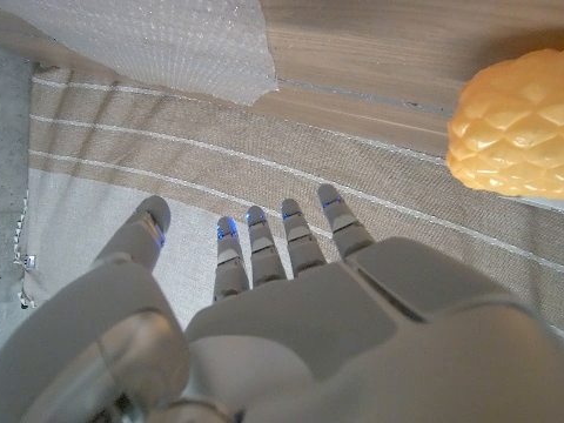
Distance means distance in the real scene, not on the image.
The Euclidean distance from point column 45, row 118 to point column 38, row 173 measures 18 cm.
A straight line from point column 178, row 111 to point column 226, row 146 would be 17 cm long.
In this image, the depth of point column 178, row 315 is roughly 77 cm.
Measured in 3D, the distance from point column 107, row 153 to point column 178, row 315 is 52 cm.
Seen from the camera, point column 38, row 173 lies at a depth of 80 cm.
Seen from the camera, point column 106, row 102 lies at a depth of 73 cm.
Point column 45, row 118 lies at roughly 77 cm from the camera.
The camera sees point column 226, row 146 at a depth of 69 cm.
